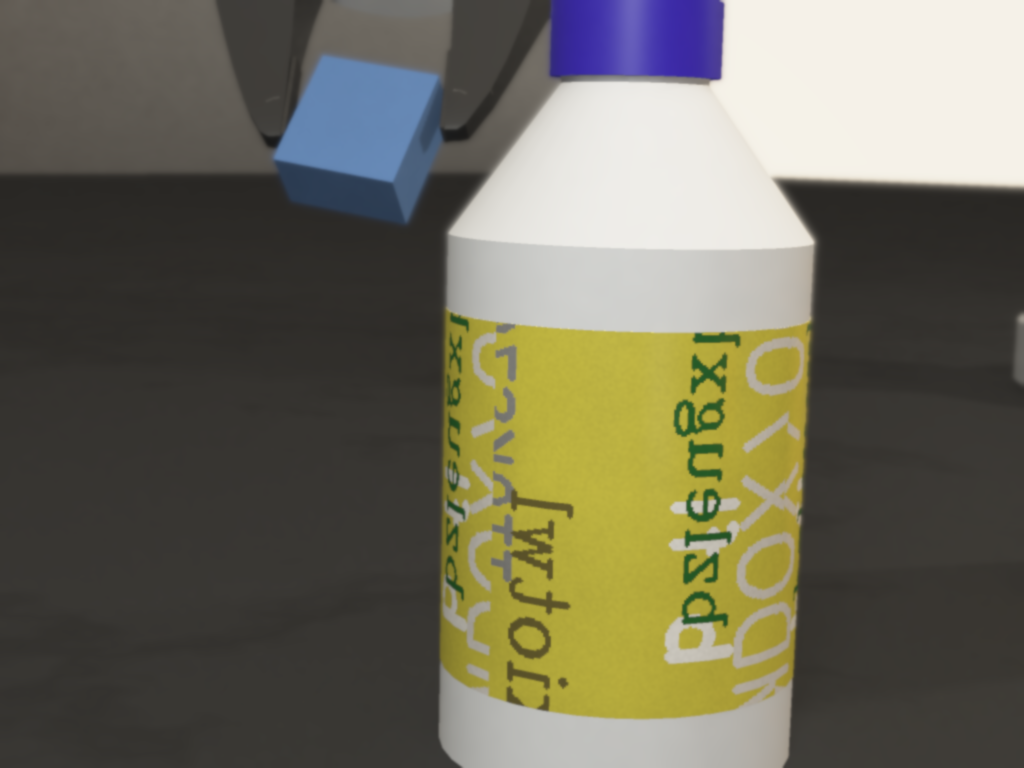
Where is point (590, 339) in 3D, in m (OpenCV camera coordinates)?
(0.012, -0.007, 0.259)

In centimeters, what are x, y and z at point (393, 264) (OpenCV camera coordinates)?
(-10.1, -10.1, 138.5)

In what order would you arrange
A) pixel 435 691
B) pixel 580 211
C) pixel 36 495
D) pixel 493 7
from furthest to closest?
pixel 36 495
pixel 493 7
pixel 435 691
pixel 580 211

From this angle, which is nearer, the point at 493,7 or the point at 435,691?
the point at 435,691

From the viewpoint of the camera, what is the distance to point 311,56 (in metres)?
4.45

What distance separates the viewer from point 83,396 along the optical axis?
2.190 feet

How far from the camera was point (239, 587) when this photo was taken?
393mm

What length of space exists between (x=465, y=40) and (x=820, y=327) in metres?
0.62

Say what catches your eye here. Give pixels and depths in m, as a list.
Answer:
- bottle [624,419]: 0.260 m

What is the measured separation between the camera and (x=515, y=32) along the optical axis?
396mm

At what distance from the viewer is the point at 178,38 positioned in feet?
13.45

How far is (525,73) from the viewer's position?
16.942 feet

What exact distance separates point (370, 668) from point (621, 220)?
0.12 metres

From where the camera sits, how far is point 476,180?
411.1cm

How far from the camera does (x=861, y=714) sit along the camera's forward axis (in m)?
0.32

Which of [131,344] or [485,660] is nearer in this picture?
[485,660]

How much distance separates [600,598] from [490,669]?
0.082ft
